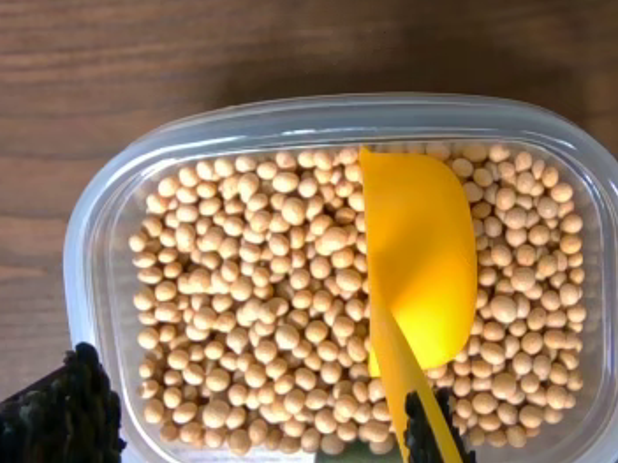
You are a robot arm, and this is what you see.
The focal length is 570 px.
how far sideways is the yellow scoop from the tool tip
I need it in m. No need to be exact. -> About 0.01 m to the right.
How far to go forward till I'm level with the yellow scoop? I need it in m. No need to be exact. -> Around 0.06 m to go.
